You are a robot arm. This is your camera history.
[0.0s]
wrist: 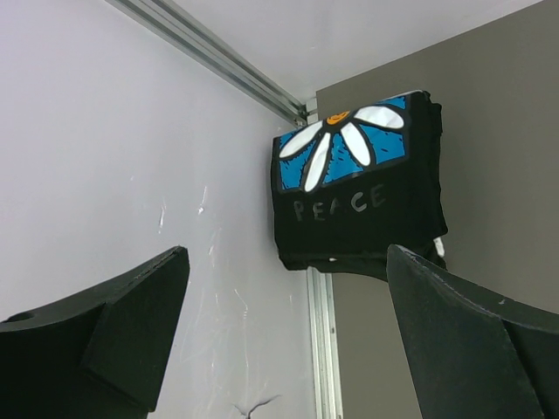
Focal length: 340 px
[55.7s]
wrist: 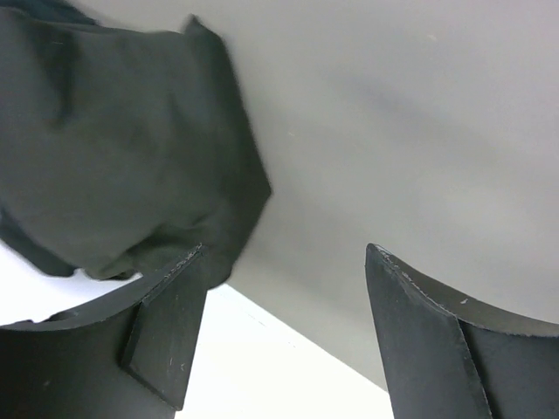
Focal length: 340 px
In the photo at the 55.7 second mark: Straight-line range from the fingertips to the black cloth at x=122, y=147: 12 cm.
